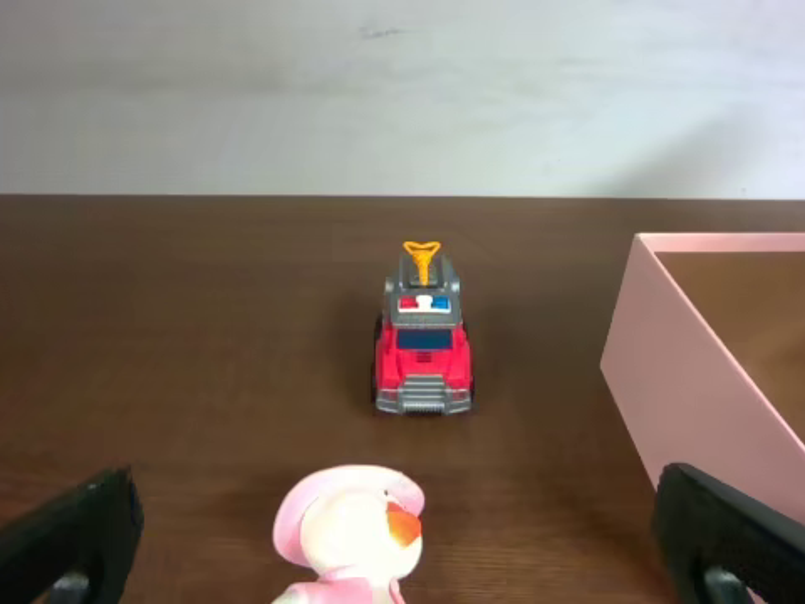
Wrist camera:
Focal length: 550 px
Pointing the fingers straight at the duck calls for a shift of 2.3 centimeters left and 11.2 centimeters down.
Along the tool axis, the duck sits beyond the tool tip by 9.5 centimeters.
